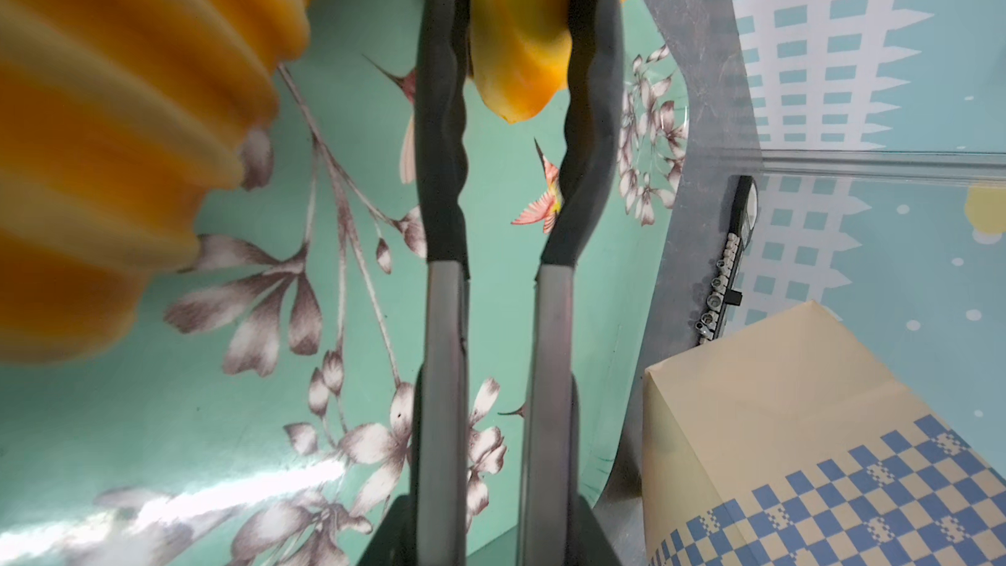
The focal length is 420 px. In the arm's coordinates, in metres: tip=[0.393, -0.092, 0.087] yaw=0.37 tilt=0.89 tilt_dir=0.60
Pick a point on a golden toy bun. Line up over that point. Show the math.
Golden toy bun: at (518, 23)
Going straight down, the gripper lands at: (320, 410)
Gap right in the picture ≈ 0.039 m
Gap up in the picture ≈ 0.106 m
Picture right, in the arm's axes = (cos(yaw), sin(yaw)) = (cos(0.37), sin(0.37)) = (0.932, 0.362)
Picture up, in the arm's axes = (-sin(yaw), cos(yaw)) = (-0.362, 0.932)
Move = gap right · picture right + gap up · picture up = 0.039 · (0.932, 0.362) + 0.106 · (-0.362, 0.932) = (-0.002, 0.113) m
New position = tip + move = (0.393, -0.092) + (-0.002, 0.113) = (0.391, 0.021) m
Length of the move = √((-0.002)² + 0.113²) = 0.113 m
Lined up to begin with (within 0.02 m)? 0.113 ≥ 0.02, so no
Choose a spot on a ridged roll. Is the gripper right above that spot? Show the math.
Ridged roll: at (47, 151)
Going straight down, the gripper lands at: (320, 410)
Gap right in the picture ≈ -0.051 m
Gap up in the picture ≈ 0.076 m
Picture right, in the arm's axes = (cos(yaw), sin(yaw)) = (cos(0.37), sin(0.37)) = (0.932, 0.362)
Picture up, in the arm's axes = (-sin(yaw), cos(yaw)) = (-0.362, 0.932)
Move = gap right · picture right + gap up · picture up = -0.051 · (0.932, 0.362) + 0.076 · (-0.362, 0.932) = (-0.075, 0.052) m
New position = tip + move = (0.393, -0.092) + (-0.075, 0.052) = (0.318, -0.040) m
Length of the move = √((-0.075)² + 0.052²) = 0.091 m
Lined up (within 0.02 m)? 0.091 ≥ 0.02, so no
